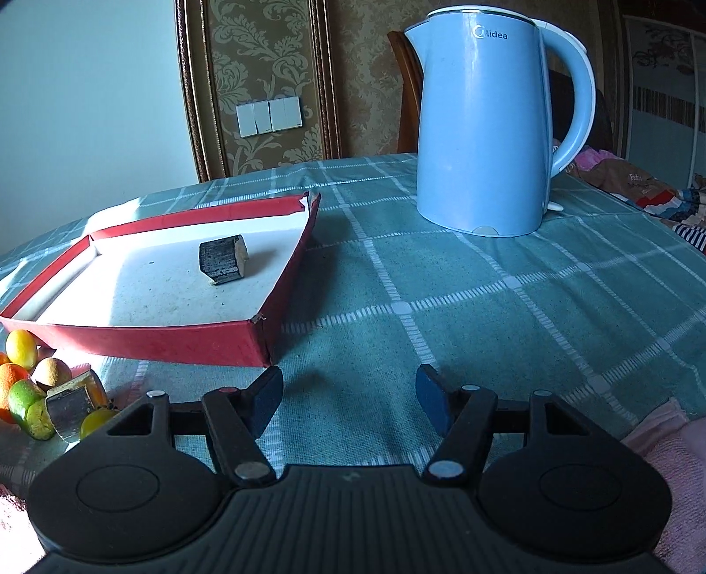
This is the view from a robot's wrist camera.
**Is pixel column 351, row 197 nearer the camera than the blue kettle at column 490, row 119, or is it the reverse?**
The blue kettle at column 490, row 119 is closer to the camera.

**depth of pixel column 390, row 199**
I'd estimate 0.398 metres.

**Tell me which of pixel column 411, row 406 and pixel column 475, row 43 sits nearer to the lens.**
Closer: pixel column 411, row 406

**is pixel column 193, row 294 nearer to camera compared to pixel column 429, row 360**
No

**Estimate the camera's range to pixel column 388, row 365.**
Depth: 0.177 metres.

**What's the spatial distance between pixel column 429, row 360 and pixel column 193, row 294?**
About 0.190 metres.

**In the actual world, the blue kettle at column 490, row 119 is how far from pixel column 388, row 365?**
Approximately 0.236 metres.

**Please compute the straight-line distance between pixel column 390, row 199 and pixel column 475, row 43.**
~0.221 metres

